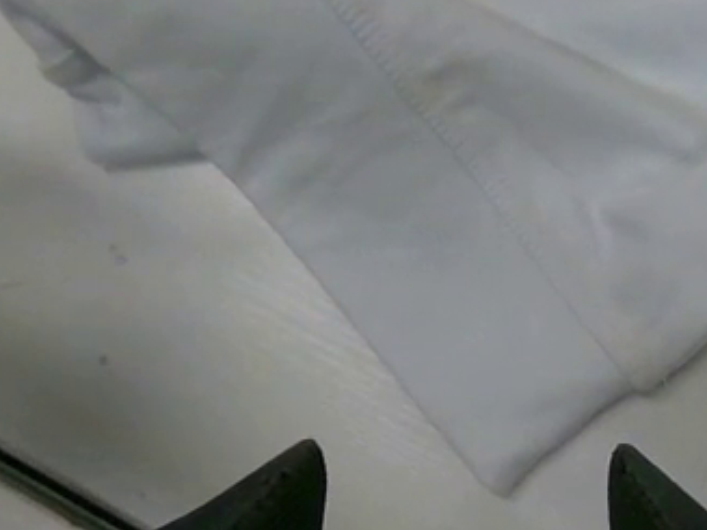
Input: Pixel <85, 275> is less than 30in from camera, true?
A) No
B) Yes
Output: B)
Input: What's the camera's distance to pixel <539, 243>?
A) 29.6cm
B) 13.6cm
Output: A)
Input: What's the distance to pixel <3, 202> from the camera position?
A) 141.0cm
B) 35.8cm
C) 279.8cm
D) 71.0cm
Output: B)
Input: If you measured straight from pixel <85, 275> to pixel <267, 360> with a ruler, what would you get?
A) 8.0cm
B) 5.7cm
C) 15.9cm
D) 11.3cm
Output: A)
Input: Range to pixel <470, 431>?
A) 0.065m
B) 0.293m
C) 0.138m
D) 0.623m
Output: B)
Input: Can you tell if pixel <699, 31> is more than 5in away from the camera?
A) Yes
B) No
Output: A)
